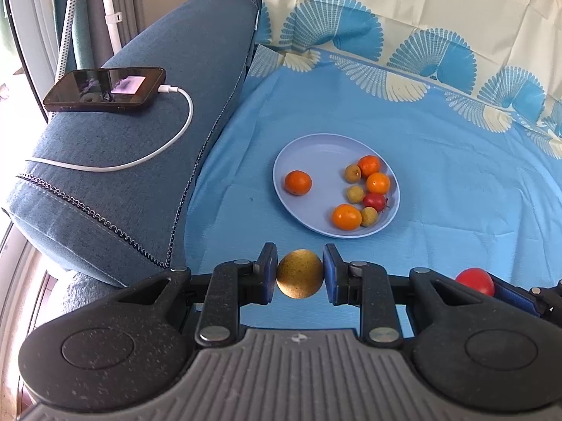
If the items were listed from top to bottom as they appear in the image, would the round golden-brown fruit located at column 300, row 274 come after the black phone?
Yes

If a plate must go to the right of both the round golden-brown fruit located at column 300, row 274 and the black phone in the image, which one must it go beside, the black phone or the round golden-brown fruit located at column 300, row 274?
The round golden-brown fruit

To focus on the black phone instead of the round golden-brown fruit located at column 300, row 274, should a photographer set the lens farther or nearer?
Farther

To drag the black phone away from the round golden-brown fruit located at column 300, row 274, should I pull it leftward in the picture?
Yes

